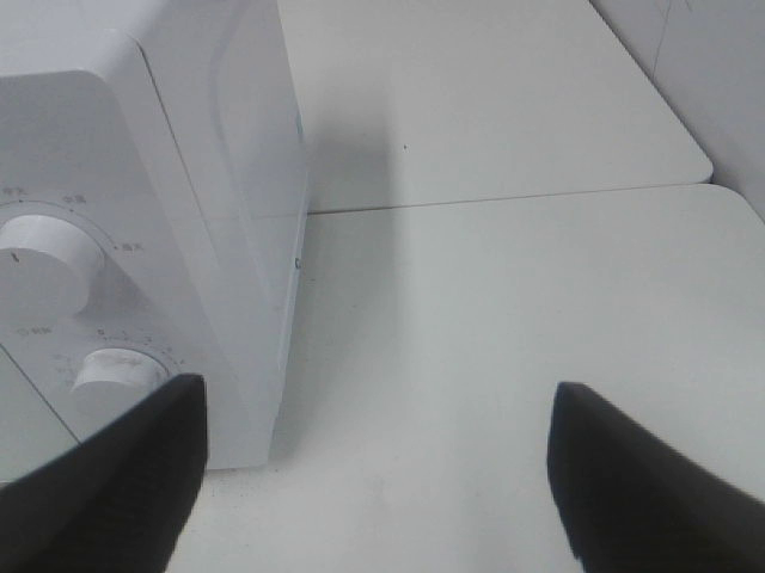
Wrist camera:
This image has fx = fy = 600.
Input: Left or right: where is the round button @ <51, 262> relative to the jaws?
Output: It's left for the round button @ <51, 262>.
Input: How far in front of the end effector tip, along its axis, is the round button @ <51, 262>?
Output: About 9 cm along the axis.
